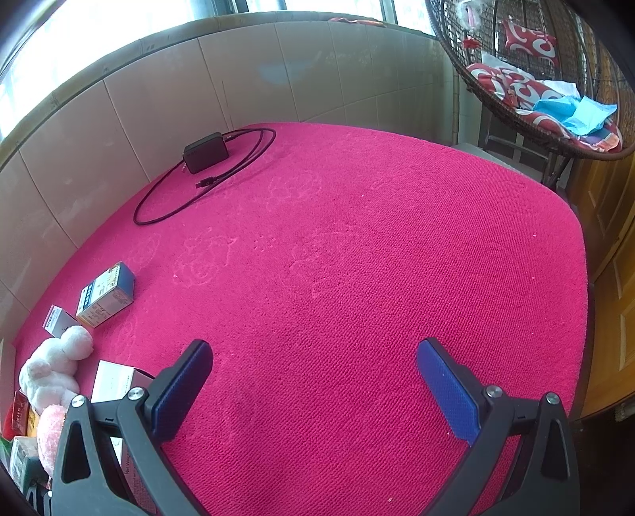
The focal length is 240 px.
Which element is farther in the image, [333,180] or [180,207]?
[180,207]

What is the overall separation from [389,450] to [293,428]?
4.7cm

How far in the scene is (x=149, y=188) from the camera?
35.1 centimetres

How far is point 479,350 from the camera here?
102mm

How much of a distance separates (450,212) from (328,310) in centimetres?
12.4

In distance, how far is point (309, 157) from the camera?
10.68 inches

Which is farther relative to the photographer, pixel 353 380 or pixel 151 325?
pixel 151 325

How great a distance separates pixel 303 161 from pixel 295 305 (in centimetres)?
19.0

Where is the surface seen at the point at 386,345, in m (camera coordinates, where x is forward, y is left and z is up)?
(0.118, -0.038, -0.040)

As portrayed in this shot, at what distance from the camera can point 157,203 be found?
29.5 centimetres

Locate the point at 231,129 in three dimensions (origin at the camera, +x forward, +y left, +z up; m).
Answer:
(0.448, 0.180, 0.301)

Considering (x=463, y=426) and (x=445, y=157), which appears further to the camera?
(x=445, y=157)

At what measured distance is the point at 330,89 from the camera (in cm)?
58.5

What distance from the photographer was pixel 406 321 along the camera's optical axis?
0.124 metres

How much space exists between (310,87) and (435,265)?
0.635 meters

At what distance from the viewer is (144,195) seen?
0.336 metres

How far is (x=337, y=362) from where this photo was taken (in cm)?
11.8

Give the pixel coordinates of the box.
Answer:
[113,383]
